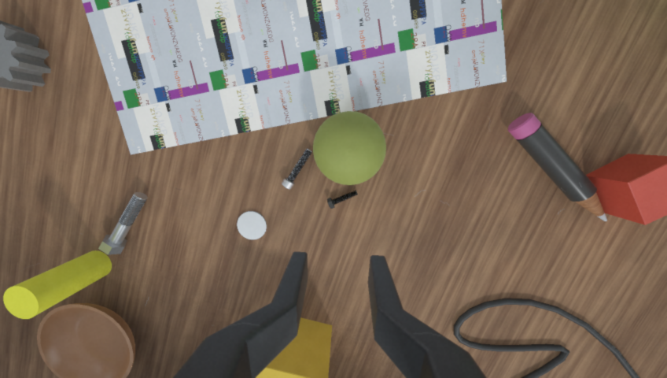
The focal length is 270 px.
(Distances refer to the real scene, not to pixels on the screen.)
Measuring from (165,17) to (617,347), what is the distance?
0.454m

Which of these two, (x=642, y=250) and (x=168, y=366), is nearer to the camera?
(x=642, y=250)

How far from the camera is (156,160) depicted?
21.9 centimetres

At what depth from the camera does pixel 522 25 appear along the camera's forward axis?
0.617ft

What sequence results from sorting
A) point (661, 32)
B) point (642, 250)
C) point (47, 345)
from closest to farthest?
point (661, 32)
point (642, 250)
point (47, 345)

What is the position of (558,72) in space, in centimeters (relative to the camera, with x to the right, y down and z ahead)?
(16.1, -8.3, 19.3)

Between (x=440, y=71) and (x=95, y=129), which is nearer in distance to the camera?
(x=440, y=71)

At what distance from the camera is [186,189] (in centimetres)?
22.3

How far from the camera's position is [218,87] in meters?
0.206

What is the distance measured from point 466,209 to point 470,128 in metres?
0.063

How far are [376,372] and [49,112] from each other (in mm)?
356

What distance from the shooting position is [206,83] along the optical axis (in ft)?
0.675

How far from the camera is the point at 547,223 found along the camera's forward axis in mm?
213

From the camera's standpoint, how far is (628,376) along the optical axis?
235 mm

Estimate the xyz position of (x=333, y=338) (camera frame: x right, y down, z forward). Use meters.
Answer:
(0.000, 0.135, 0.242)

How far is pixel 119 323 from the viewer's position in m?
0.228

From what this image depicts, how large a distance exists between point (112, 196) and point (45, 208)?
0.064m
